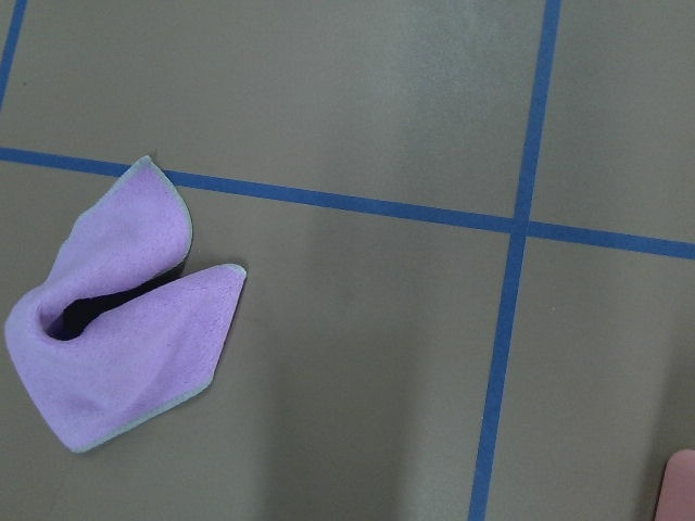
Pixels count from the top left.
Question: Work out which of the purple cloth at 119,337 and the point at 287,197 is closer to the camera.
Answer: purple cloth at 119,337

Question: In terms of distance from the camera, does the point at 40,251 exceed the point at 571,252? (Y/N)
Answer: Y

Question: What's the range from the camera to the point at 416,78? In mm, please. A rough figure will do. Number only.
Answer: 342

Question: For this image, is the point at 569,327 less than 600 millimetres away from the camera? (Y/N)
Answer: Y

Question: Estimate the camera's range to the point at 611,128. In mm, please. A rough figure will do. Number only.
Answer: 321

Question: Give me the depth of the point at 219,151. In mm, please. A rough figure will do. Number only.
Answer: 356

